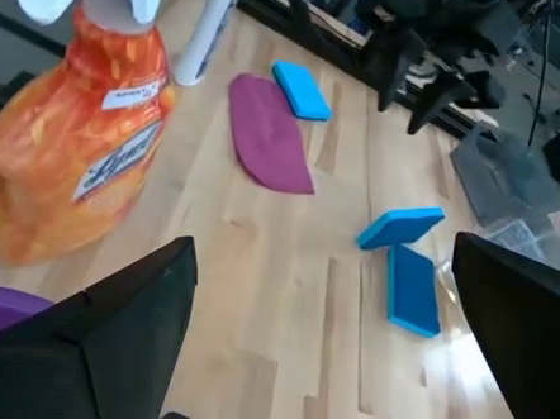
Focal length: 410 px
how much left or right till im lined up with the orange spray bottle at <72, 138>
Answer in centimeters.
left 14
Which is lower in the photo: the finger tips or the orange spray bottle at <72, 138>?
the finger tips
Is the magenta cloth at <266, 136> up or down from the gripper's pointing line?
down
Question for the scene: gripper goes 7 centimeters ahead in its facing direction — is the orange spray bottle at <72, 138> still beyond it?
yes
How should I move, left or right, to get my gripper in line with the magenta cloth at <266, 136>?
left
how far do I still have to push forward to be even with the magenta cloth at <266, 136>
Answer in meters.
0.43
